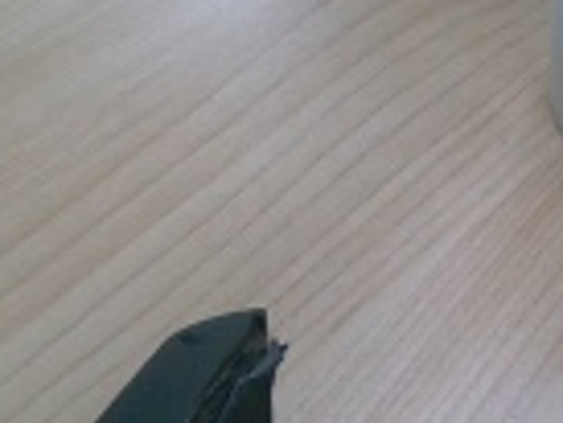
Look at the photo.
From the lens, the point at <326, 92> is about 10 in away.
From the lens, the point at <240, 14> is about 11 in away.
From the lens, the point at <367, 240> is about 8 in away.
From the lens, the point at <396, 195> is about 9 in away.
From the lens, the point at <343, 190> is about 9 in away.
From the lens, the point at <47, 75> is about 10 in away.
